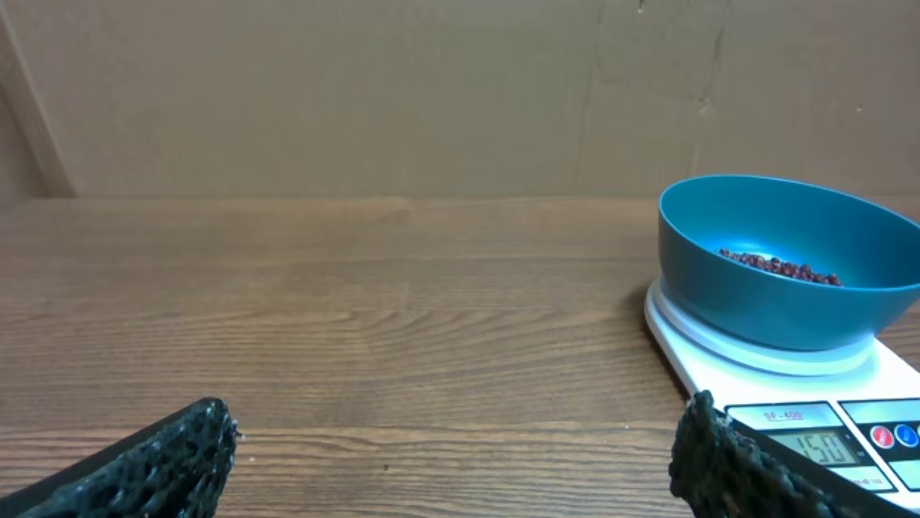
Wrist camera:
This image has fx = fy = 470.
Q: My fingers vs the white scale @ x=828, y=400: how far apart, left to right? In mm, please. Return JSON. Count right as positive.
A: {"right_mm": 228}
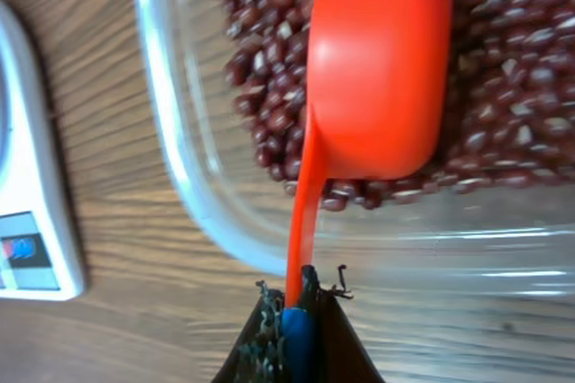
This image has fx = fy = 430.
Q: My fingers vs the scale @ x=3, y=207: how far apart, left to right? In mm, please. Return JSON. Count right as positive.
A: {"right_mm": -207}
